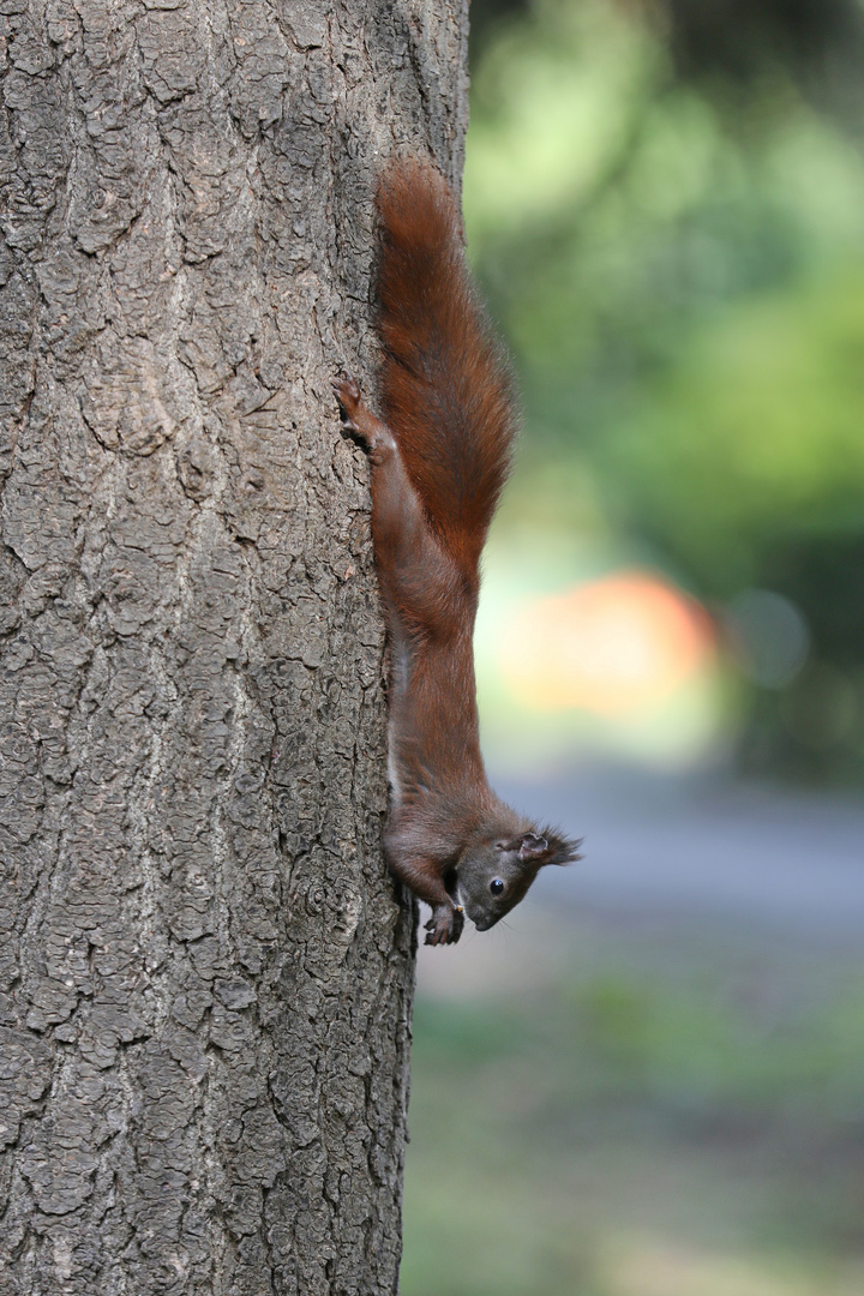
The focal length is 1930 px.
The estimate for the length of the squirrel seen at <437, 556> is 15 inches.
